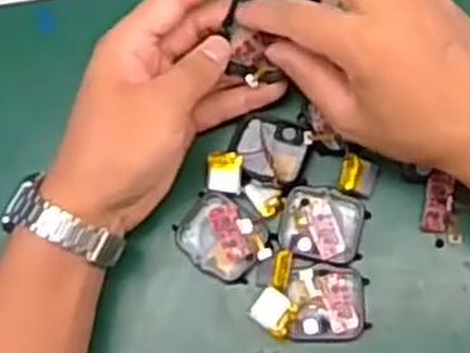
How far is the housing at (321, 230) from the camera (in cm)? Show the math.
Opposite edges: (280, 215), (362, 232)
Physical size: about 4.5 cm
Size in the image = sqrt((362 - 280)^2 + (232 - 215)^2) = 84 px
Focal length: about 850 px
Depth = focal length * physical size / size in the image = 850 * 4.5 / 84 = 45.5 cm
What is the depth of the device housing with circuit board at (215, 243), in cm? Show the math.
Opposite edges: (188, 210), (256, 262)
Physical size: about 4.6 cm
Size in the image = sqrt((256 - 188)^2 + (262 - 210)^2) = 86 px
Depth = focal length * physical size / size in the image = 850 * 4.6 / 86 = 45.5 cm
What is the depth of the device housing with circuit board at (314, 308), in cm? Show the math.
Opposite edges: (248, 311), (365, 311)
Physical size: about 6.1 cm
Size in the image = 365 - 248 = 117 px
Depth = focal length * physical size / size in the image = 850 * 6.1 / 117 = 44.3 cm
